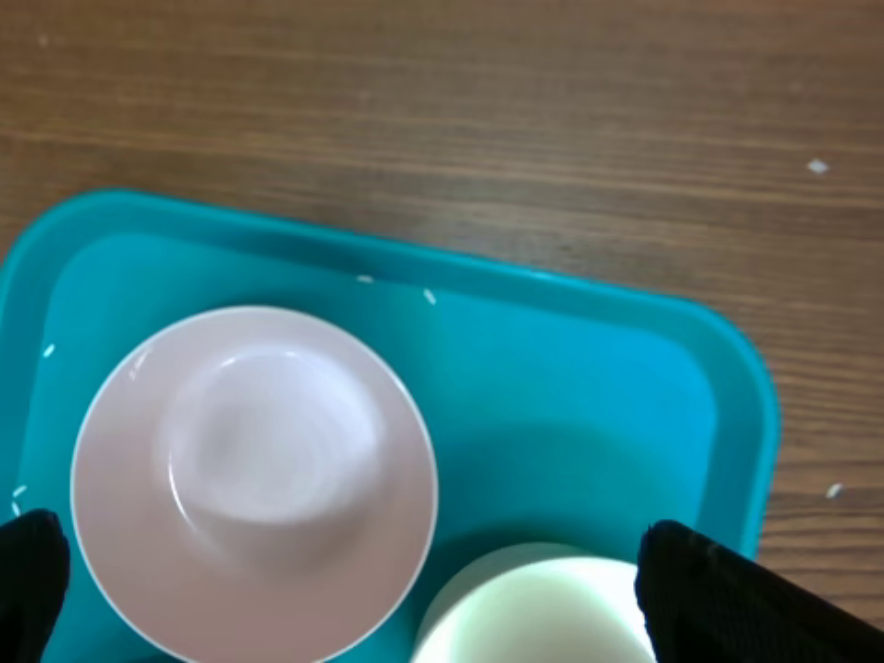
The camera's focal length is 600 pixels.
would sliding the gripper to the right take it further from the white cup? Answer yes or no. Answer: No
which way should the gripper go, right or left, to give the bowl at 255,481 more room? Answer: Right
Down or up in the picture: which way must the bowl at 255,481 go to end up at the white cup? Answer: Down
Is the gripper's fingertip position short of the bowl at 255,481 after moving 20 cm forward? Answer yes or no. Answer: No
